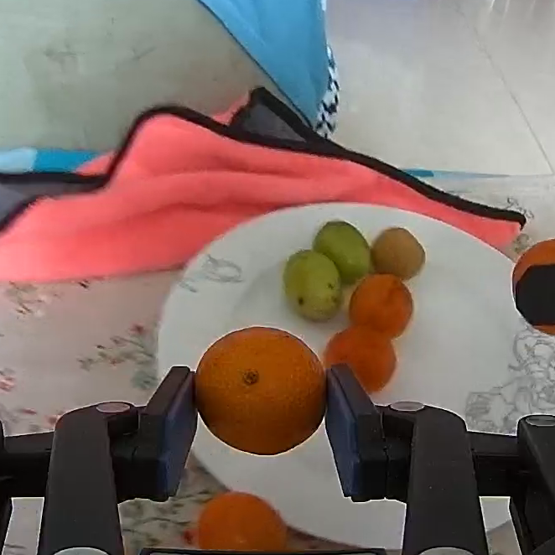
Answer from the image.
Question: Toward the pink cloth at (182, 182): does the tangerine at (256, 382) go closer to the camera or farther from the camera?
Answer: farther

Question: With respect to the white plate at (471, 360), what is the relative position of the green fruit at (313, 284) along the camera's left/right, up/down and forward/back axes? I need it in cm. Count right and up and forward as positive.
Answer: -7.9, 3.8, 0.4

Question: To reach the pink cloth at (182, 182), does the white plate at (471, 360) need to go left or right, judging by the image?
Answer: left

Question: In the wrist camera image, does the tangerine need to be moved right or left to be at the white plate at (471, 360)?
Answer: right

